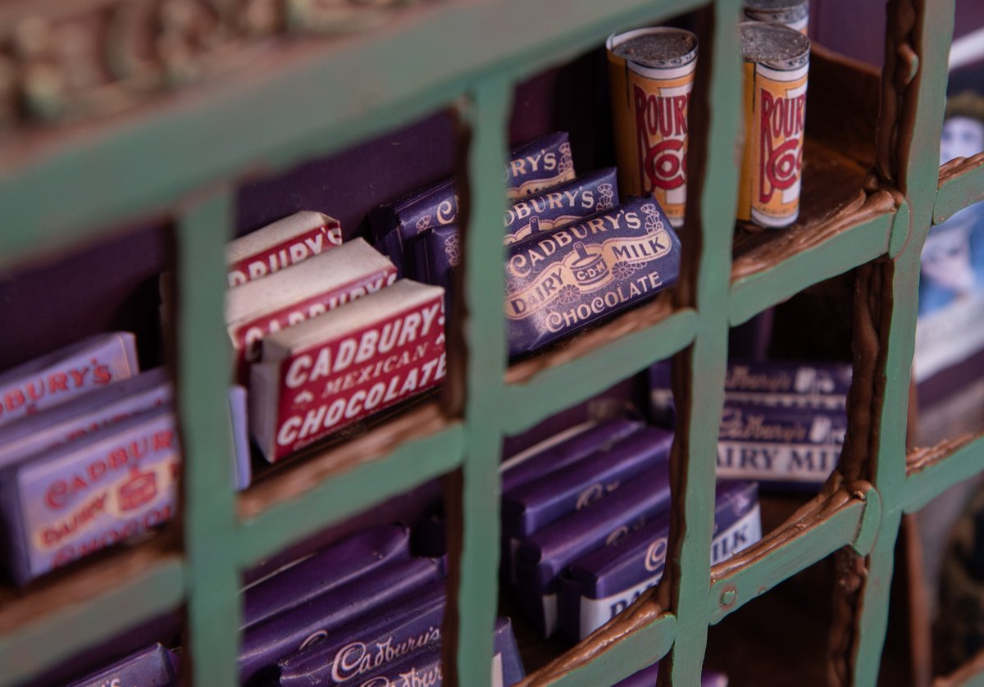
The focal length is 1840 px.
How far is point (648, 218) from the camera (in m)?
0.139
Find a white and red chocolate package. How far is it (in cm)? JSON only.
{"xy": [346, 366], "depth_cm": 12.6}
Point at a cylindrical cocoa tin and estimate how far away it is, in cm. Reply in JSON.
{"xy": [772, 122], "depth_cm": 14.1}
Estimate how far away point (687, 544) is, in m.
0.134
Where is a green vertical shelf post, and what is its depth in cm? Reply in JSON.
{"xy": [481, 378], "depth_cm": 11.7}
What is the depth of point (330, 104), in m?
0.104
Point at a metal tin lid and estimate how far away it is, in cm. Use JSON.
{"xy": [655, 47], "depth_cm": 14.6}
